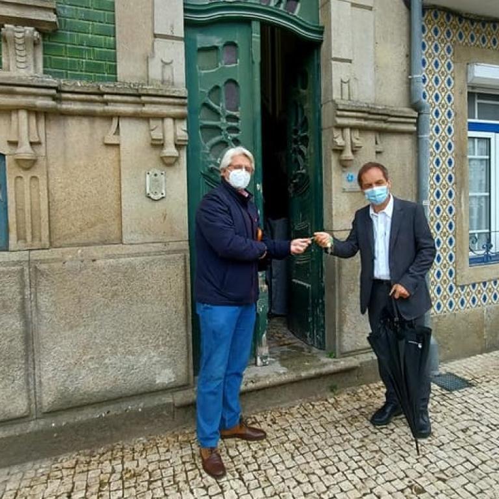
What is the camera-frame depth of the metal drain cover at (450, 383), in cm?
378.7
